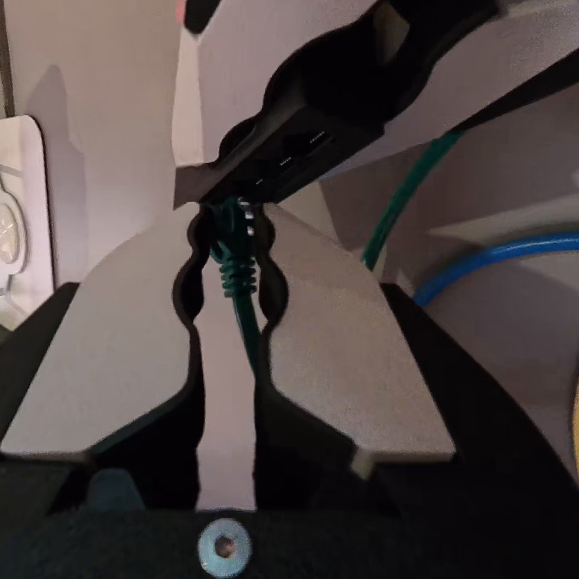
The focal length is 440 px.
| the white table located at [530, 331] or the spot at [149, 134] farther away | The spot at [149, 134] |
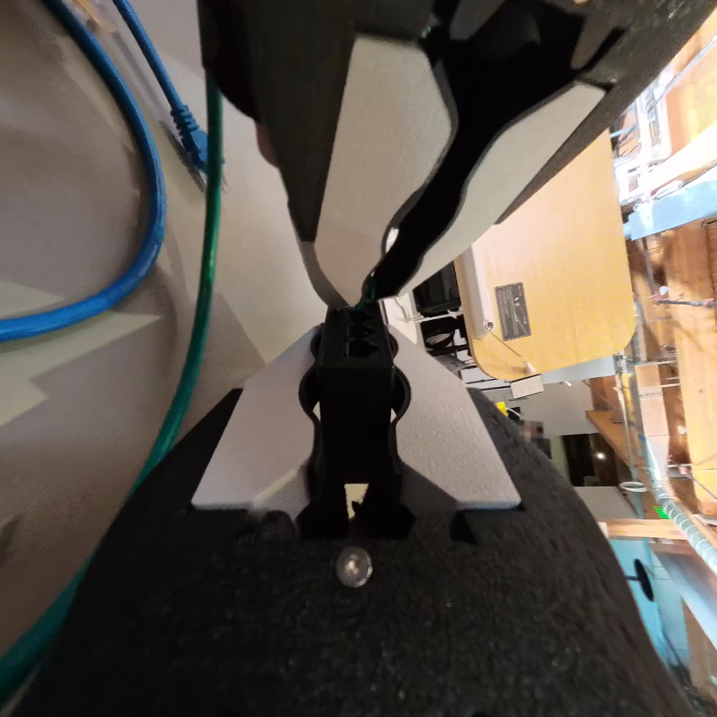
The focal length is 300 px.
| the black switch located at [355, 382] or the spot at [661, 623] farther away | The spot at [661, 623] |
